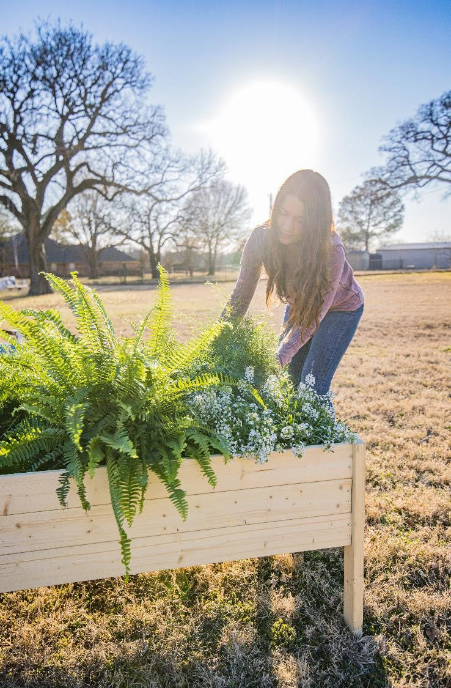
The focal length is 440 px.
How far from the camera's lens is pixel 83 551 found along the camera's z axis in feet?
5.30

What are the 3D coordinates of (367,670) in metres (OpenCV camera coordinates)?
(0.55, 1.25, 1.69)

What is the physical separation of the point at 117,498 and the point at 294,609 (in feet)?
3.78

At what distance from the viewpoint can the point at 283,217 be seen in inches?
93.4

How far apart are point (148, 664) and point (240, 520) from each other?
0.67 metres

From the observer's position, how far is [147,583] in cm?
218

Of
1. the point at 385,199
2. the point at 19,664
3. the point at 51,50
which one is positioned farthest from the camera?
the point at 385,199

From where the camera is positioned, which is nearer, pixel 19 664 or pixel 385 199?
pixel 19 664

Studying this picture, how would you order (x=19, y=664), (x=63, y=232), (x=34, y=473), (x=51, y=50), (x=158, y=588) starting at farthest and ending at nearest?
(x=63, y=232)
(x=51, y=50)
(x=158, y=588)
(x=19, y=664)
(x=34, y=473)

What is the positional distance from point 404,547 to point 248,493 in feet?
4.03

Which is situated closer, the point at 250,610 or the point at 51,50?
the point at 250,610

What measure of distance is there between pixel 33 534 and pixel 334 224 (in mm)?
2052

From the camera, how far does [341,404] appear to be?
4.46 metres

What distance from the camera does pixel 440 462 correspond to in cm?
325

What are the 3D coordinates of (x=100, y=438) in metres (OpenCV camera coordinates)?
(-0.40, 0.31, 1.42)

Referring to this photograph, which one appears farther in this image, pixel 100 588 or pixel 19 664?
pixel 100 588

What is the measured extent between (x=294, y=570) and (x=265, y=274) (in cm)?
164

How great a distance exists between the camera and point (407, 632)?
1869mm

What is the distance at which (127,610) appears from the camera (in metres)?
2.00

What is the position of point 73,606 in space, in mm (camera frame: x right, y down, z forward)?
(-704, 1215, 2037)

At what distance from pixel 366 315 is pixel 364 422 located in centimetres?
789

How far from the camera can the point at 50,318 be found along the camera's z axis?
1.65m

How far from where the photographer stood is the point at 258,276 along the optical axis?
2.63 meters
